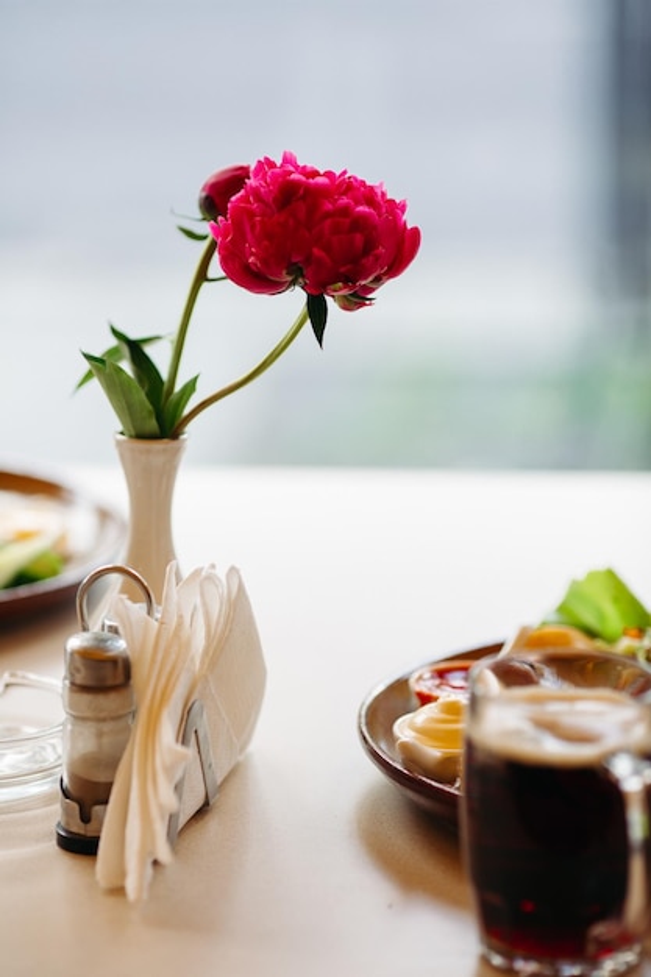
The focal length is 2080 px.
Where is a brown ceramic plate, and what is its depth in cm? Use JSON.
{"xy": [387, 753], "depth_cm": 93.2}
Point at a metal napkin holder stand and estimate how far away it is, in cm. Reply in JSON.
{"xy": [192, 710], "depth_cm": 88.6}
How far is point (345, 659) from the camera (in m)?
1.132
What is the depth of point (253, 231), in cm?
87.6
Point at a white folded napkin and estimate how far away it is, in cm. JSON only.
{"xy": [166, 692], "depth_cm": 86.5}
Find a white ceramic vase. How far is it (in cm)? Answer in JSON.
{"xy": [149, 508], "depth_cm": 99.6}
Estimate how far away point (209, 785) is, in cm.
91.3
